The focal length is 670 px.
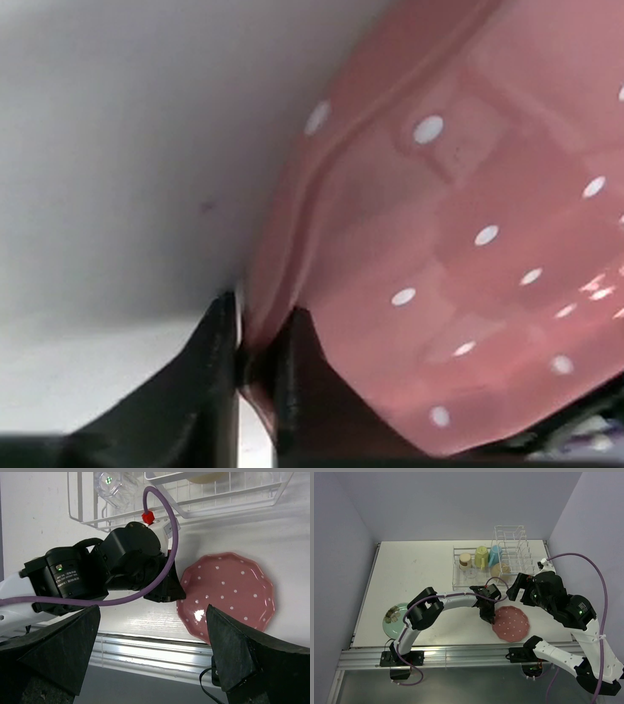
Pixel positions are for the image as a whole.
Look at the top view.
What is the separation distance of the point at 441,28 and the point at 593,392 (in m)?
0.236

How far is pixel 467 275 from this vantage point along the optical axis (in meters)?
0.173

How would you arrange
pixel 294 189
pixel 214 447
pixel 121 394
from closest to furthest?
pixel 214 447
pixel 294 189
pixel 121 394

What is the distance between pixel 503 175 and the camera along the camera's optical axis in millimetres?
150

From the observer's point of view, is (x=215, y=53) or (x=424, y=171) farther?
(x=424, y=171)

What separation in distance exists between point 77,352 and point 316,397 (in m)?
0.068

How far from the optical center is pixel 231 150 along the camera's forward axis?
116mm

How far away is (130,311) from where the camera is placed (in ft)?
0.441

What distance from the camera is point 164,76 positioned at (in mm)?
100

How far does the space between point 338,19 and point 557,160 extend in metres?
0.073

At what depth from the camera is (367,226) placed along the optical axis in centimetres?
14.0

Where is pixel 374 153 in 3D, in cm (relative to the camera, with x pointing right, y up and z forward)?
(1.2, 1.5, 12.5)

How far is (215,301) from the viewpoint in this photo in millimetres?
138

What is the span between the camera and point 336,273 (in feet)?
0.475

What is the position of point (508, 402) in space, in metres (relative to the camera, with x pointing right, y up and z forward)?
(0.066, -0.057, 0.227)

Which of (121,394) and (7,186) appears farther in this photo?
(121,394)

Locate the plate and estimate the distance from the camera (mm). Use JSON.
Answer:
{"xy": [548, 196], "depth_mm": 164}

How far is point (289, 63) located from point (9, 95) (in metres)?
0.043
